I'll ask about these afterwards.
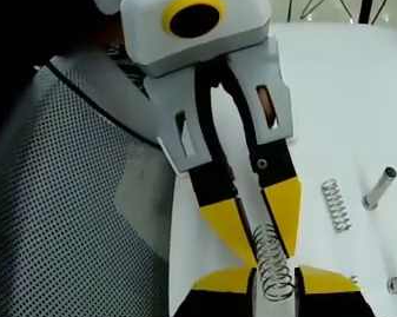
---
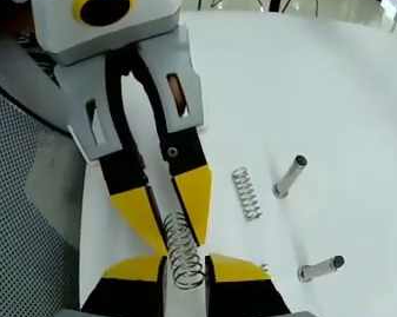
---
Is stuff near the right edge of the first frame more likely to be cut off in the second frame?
no
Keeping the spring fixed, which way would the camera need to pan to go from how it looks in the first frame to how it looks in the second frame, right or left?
right
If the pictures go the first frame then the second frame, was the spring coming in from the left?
no
